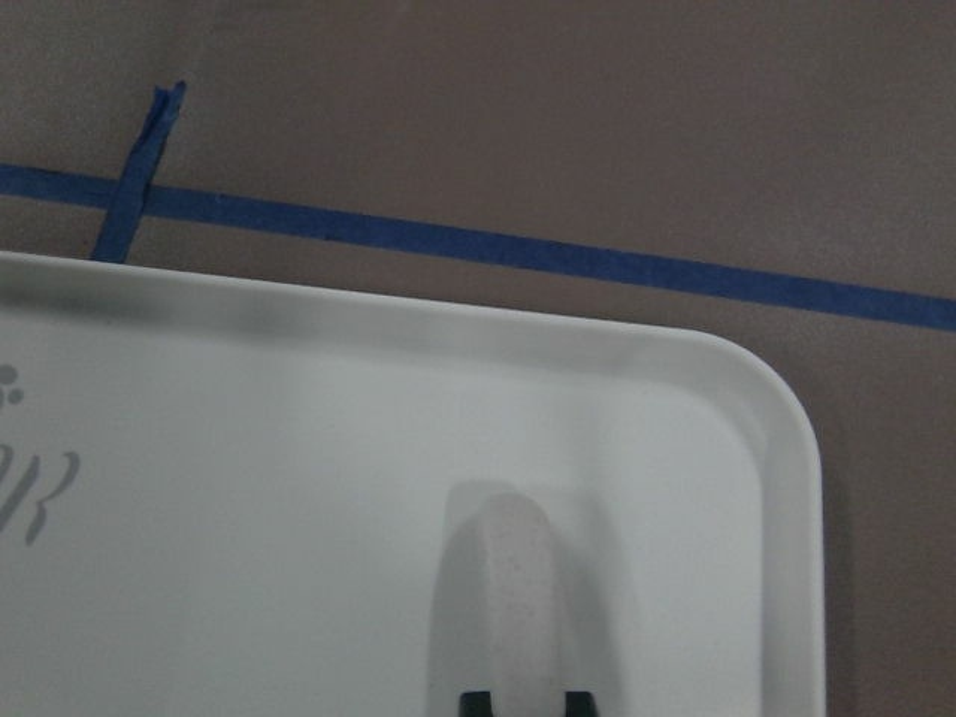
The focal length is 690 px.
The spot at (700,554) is 0.0 cm above the table.
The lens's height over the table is 18.1 cm.
